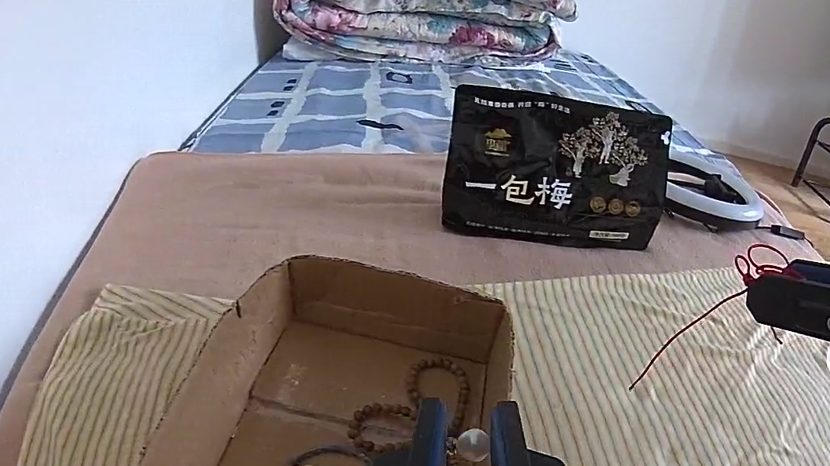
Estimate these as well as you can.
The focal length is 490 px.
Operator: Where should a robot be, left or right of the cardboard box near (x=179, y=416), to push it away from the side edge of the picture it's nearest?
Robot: Left
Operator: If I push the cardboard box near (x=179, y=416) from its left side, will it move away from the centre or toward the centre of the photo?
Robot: Toward the centre
